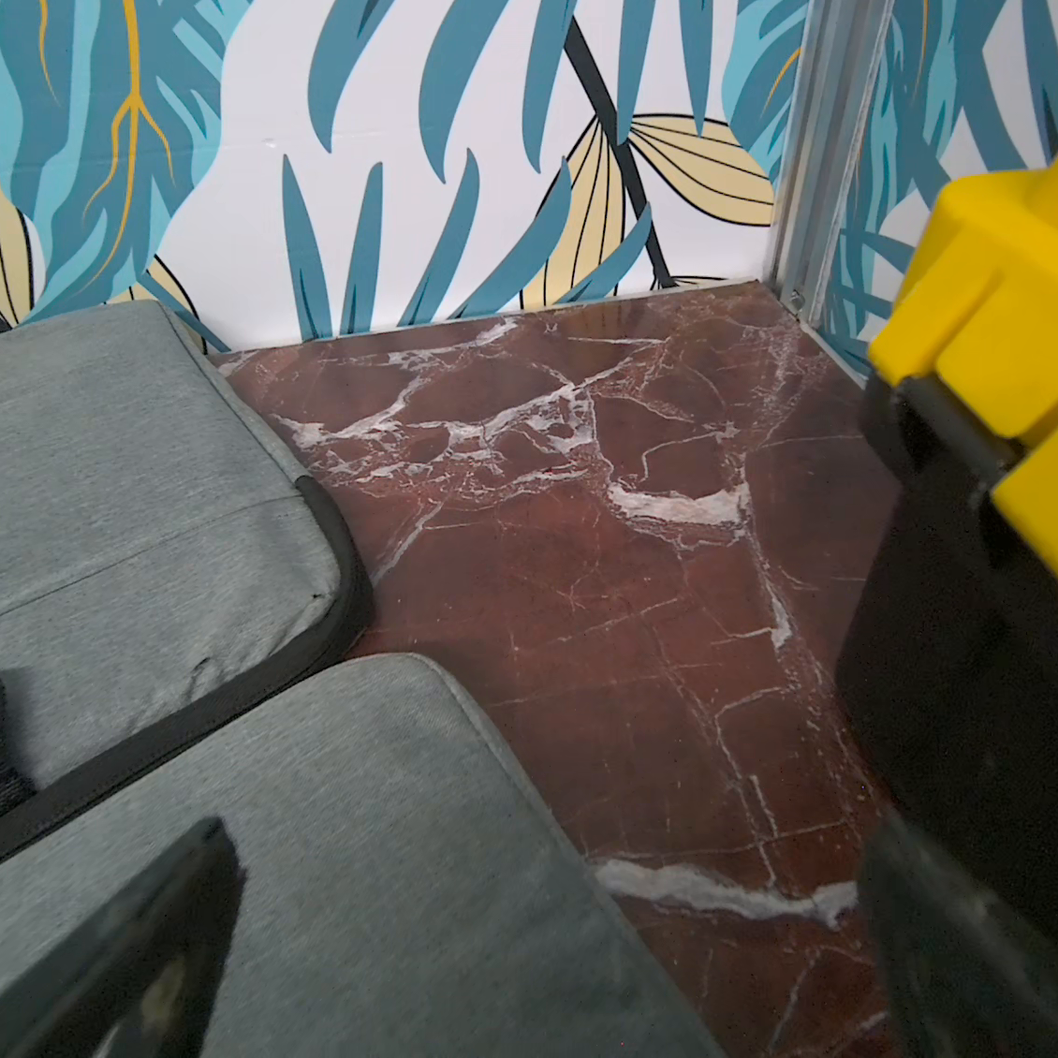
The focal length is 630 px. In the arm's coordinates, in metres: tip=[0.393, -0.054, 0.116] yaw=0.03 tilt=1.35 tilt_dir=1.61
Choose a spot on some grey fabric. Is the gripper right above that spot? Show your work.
Grey fabric: pixel (433, 931)
Where the gripper would land: (563, 1001)
Error right in the picture ≈ -0.031 m
Error up in the picture ≈ 0.012 m
Picture right, in the arm's axes = (cos(yaw), sin(yaw)) = (cos(0.03), sin(0.03)) = (1.000, 0.030)
Picture up, in the arm's axes = (-sin(yaw), cos(yaw)) = (-0.030, 1.000)
Move = error right · picture right + error up · picture up = -0.031 · (1.000, 0.030) + 0.012 · (-0.030, 1.000) = (-0.031, 0.011) m
Target = tip + move = (0.393, -0.054) + (-0.031, 0.011) = (0.362, -0.043) m
Distance to move = √((-0.031)² + 0.011²) = 0.033 m
Lined up (within 0.02 m)? 0.033 ≥ 0.02, so no
